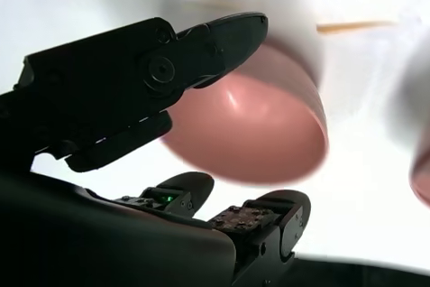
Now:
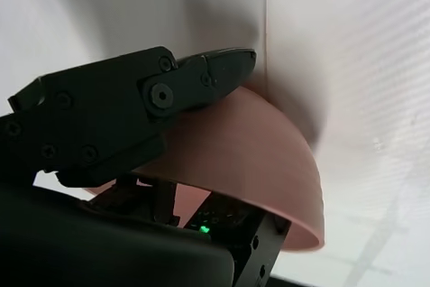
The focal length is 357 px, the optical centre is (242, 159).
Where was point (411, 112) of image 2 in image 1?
[345, 112]
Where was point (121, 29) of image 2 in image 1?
hidden
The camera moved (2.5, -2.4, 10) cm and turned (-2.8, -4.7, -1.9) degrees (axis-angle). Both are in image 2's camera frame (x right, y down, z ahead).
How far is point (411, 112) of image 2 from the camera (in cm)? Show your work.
Match in image 1: (345, 112)
Lens distortion: small
With the camera's turn undone = (345, 112) rotated by (2.8, 4.7, 1.9) degrees = (380, 97)
Shift in x = 380 - 411 = -31 px
Pixels from centre = 380 - 242 = 138 px
Depth = (focal length × move right - pixels from centre × move ahead) / shift = (357 × 2.5 - 138 × 10) / (-31) = (892.5 - 1380) / (-31) = -487.5 / (-31) = 15.7 cm
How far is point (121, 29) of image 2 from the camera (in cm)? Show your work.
Match in image 1: hidden, so can't triangulate
Depth ≈ 16.4 cm
